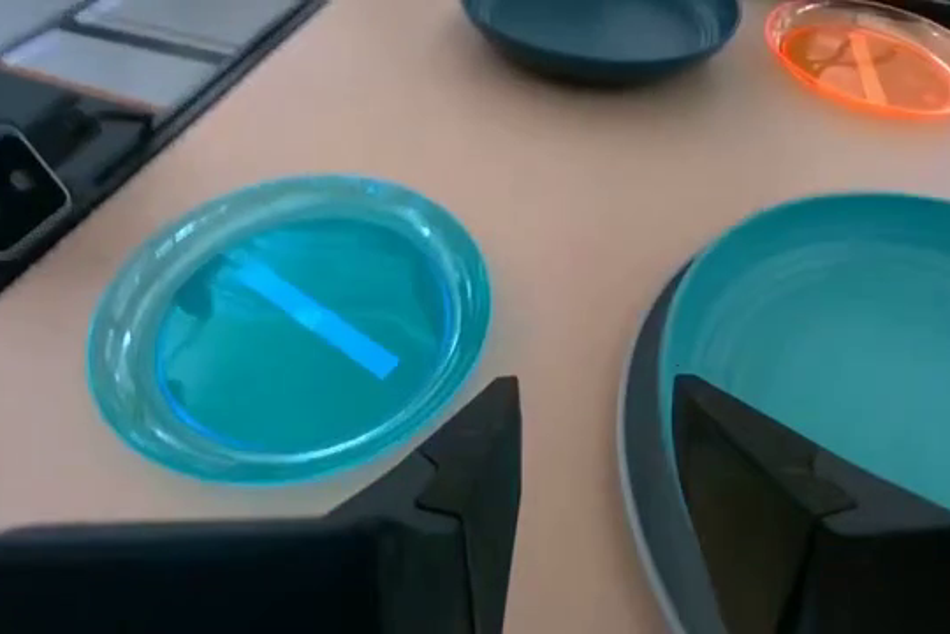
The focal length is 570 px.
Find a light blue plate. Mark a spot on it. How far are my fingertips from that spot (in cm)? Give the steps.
Where the fingertips would meet: at (597, 416), depth ≈ 10.9 cm
Light blue plate: at (292, 326), depth ≈ 24.1 cm
Ahead = object depth - fingertip depth = 24.1 - 10.9 = 13.2 cm
Right of the fingertips ≈ -11.6 cm
Down from the fingertips ≈ -1.5 cm
Total distance = √(ahead² + right² + down²) = √(13.2² + (-11.6)² + (-1.5)²) = 17.6 cm
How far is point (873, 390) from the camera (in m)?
0.237
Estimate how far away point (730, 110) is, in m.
0.369
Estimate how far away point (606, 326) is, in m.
0.254
